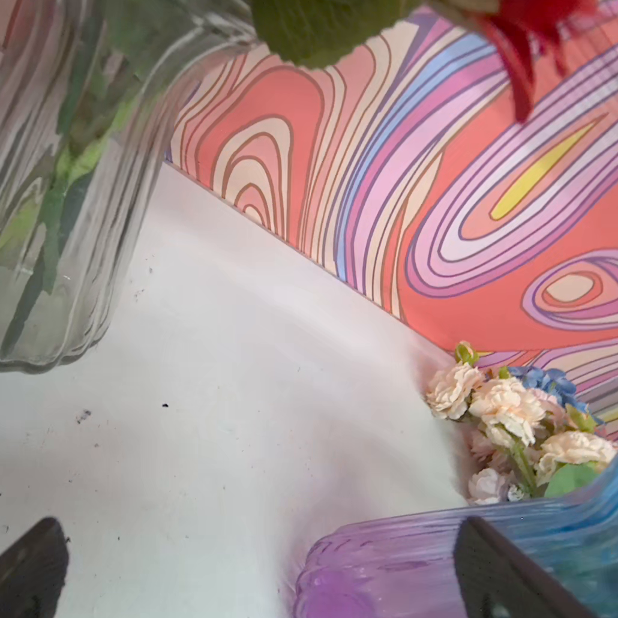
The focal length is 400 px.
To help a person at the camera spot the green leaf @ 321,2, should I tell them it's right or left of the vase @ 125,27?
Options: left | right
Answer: right
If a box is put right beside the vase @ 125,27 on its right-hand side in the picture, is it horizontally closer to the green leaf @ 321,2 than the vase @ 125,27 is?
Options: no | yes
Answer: yes
